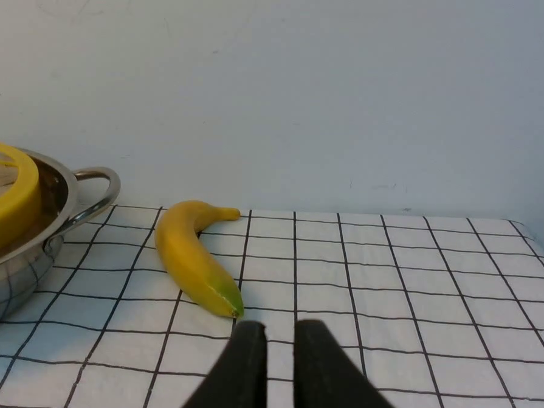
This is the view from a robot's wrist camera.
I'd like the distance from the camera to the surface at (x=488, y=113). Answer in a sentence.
The surface at (x=488, y=113) appears at a camera distance of 56.1 cm.
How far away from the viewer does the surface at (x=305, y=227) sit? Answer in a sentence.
From the lens, the surface at (x=305, y=227) is about 57.6 cm away.
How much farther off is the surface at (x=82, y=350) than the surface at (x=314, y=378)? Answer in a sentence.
The depth offset of the surface at (x=82, y=350) relative to the surface at (x=314, y=378) is 29.2 cm.
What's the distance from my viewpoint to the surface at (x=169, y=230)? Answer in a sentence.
From the viewpoint of this photo, the surface at (x=169, y=230) is 47.5 cm away.
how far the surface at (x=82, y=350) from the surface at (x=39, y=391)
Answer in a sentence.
A string stretched from the surface at (x=82, y=350) to the surface at (x=39, y=391) would measure 4.3 cm.
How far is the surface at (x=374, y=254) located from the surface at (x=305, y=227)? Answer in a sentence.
A straight line from the surface at (x=374, y=254) to the surface at (x=305, y=227) would be 8.1 cm long.
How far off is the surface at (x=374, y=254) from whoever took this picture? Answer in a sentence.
The camera depth at the surface at (x=374, y=254) is 53.3 cm.
